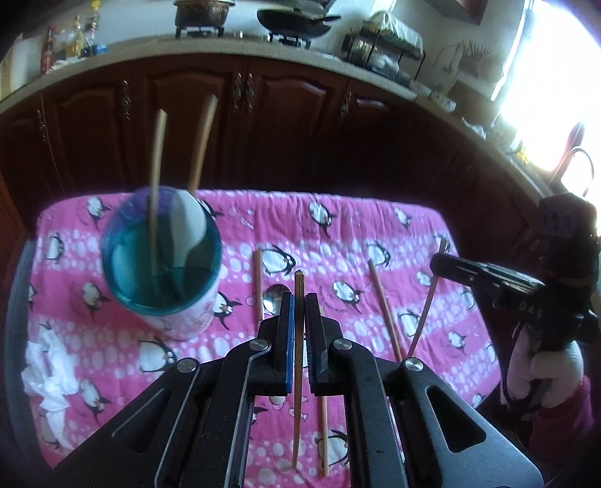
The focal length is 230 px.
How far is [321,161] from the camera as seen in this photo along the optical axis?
103.4 cm

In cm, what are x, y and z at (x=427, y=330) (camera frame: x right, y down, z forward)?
(22.4, 14.6, 33.5)

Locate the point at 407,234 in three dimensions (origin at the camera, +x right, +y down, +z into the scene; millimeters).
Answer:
(232, -24, 448)

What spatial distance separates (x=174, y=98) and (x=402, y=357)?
924mm

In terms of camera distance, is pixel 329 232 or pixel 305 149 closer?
pixel 329 232

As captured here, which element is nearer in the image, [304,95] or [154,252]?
[154,252]

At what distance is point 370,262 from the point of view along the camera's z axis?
0.399 metres

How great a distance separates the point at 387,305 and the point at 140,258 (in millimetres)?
352

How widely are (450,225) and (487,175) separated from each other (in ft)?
0.916

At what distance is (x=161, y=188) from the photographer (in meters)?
0.198

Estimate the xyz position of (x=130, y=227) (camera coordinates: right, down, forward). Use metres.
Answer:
(-0.172, -0.019, 0.195)

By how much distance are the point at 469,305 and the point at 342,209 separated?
35.0 cm

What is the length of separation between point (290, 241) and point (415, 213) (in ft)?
0.983

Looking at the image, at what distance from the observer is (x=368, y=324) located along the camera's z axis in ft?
1.054

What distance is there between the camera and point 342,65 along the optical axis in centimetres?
66.3

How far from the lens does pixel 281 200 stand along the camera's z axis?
371mm

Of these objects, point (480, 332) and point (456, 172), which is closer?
point (480, 332)

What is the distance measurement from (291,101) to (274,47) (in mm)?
237

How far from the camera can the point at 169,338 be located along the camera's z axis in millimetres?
237

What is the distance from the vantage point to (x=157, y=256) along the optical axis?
214 millimetres

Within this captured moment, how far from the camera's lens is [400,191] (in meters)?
1.074

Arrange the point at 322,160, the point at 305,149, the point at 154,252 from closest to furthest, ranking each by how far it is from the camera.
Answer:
the point at 154,252, the point at 305,149, the point at 322,160

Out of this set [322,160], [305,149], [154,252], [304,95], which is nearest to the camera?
[154,252]
